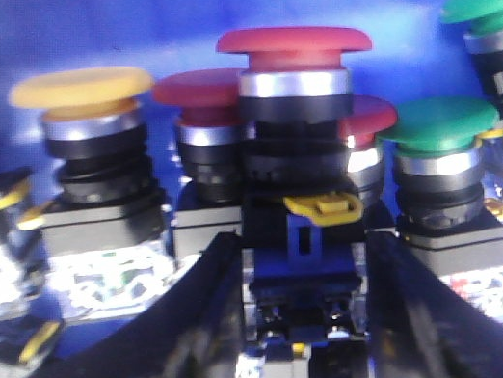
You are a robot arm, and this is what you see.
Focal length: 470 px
Q1. What would the red button @ (294,41) measure tip to tip (inches)?
A1. 1.5 in.

Q2. Work out how far the red button @ (294,41) is from the yellow button @ (83,87). In inches, please.
A2. 2.3 in.

Q3. Width of the red button @ (294,41) please. In inches, please.
A3. 0.4 in.

